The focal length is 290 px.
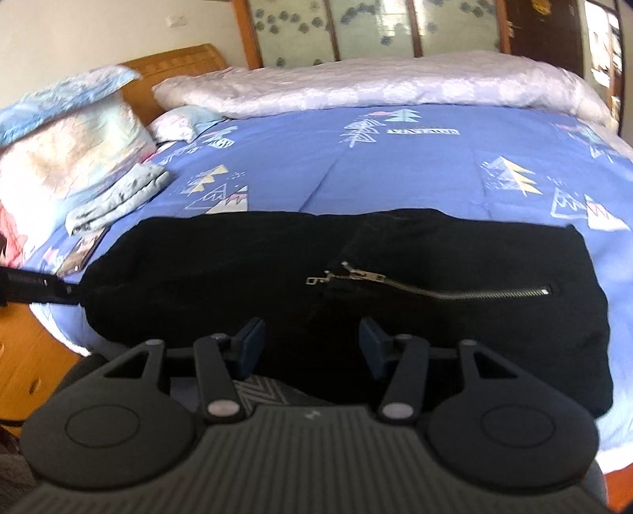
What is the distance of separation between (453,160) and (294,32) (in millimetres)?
2351

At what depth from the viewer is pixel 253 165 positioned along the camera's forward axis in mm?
574

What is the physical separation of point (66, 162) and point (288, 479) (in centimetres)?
96.6

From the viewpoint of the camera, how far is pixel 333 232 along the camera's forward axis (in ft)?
0.932

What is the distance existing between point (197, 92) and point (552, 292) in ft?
4.611

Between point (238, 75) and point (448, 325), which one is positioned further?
point (238, 75)

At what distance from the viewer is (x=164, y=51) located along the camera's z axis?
4.383ft

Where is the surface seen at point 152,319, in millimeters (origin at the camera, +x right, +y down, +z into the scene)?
(-126, 47, 213)

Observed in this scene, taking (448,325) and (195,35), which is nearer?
(448,325)

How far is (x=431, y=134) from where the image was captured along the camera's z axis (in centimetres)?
55.5

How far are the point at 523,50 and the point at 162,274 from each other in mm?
2951

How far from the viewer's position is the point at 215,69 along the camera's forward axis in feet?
5.349

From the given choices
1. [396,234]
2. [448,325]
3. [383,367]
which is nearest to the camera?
[383,367]

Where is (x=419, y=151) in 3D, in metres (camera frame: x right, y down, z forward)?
(0.197, -0.197, 0.492)

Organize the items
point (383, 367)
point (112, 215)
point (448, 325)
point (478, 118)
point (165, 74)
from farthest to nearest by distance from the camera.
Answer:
point (165, 74)
point (478, 118)
point (112, 215)
point (448, 325)
point (383, 367)

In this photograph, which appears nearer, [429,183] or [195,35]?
[429,183]

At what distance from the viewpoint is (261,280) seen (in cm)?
24.4

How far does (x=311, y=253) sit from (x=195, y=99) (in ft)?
3.951

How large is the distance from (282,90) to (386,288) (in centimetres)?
104.3

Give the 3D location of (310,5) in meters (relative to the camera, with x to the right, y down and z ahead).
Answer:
(-0.001, -2.088, 1.787)

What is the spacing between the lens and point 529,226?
0.660 ft

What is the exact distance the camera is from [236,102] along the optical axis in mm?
1024

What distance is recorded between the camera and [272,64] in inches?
86.05
